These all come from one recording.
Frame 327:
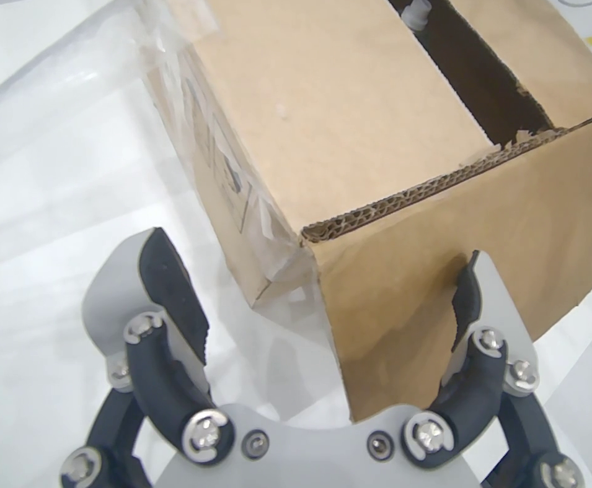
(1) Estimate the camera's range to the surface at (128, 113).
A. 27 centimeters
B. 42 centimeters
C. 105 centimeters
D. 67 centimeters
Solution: A. 27 centimeters
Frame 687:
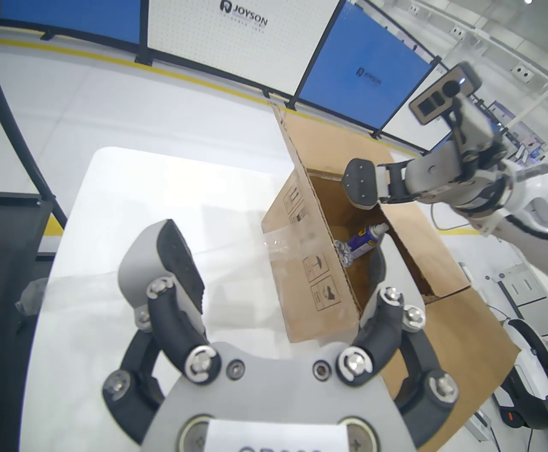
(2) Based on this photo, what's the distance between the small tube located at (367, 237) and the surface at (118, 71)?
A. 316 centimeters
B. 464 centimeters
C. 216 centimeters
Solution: C. 216 centimeters
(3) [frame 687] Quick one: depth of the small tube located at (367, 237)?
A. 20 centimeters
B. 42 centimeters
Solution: B. 42 centimeters
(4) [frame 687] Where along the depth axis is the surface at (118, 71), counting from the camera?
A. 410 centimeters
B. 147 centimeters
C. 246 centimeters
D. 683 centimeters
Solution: B. 147 centimeters
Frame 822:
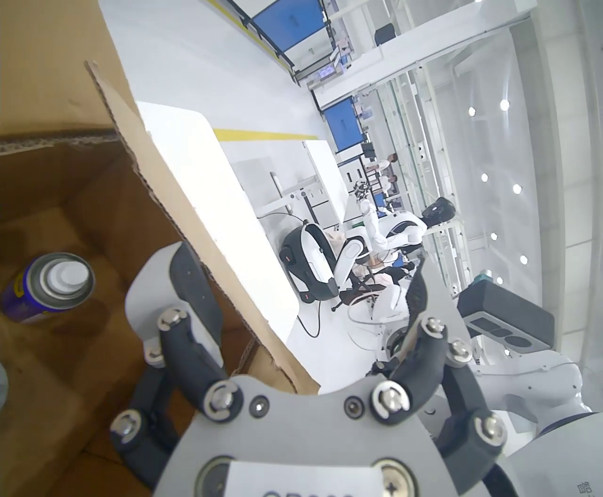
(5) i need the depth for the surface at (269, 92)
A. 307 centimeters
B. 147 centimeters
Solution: A. 307 centimeters
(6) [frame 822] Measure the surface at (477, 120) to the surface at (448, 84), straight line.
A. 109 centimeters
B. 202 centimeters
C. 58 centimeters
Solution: A. 109 centimeters
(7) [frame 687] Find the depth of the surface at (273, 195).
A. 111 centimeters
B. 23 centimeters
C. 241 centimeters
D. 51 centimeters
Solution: D. 51 centimeters
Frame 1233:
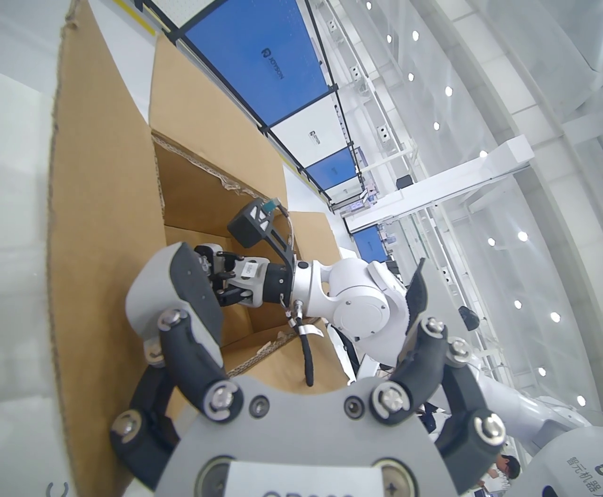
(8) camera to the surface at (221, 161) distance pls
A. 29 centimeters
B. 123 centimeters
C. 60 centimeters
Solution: A. 29 centimeters
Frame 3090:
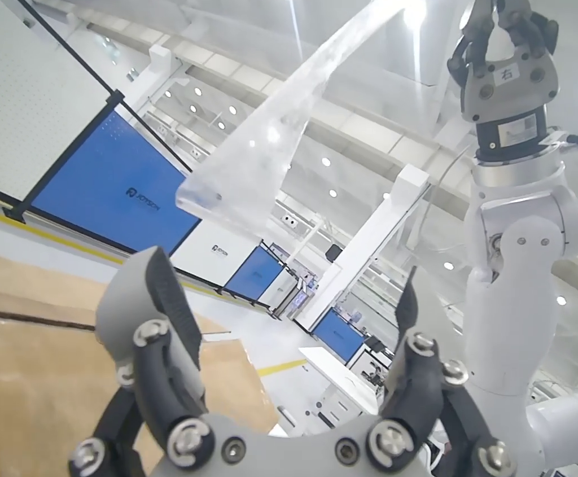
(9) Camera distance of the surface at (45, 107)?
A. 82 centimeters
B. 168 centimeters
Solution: B. 168 centimeters
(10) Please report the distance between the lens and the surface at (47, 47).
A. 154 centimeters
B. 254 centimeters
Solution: A. 154 centimeters
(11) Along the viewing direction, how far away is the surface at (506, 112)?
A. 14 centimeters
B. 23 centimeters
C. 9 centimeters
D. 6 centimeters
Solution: B. 23 centimeters
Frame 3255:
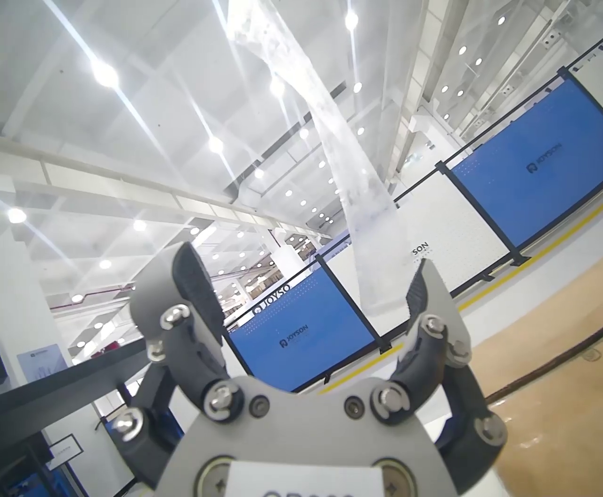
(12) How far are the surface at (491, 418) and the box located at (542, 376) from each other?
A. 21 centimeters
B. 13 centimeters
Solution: B. 13 centimeters
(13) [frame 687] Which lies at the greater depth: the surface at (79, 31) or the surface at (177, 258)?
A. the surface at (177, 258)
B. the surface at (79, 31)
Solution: B. the surface at (79, 31)
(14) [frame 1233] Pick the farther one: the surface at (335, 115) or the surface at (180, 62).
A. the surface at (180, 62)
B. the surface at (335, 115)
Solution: B. the surface at (335, 115)
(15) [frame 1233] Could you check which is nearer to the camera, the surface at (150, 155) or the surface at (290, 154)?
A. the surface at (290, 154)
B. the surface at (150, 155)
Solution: B. the surface at (150, 155)
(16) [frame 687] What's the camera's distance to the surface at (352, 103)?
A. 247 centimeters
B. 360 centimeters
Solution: A. 247 centimeters
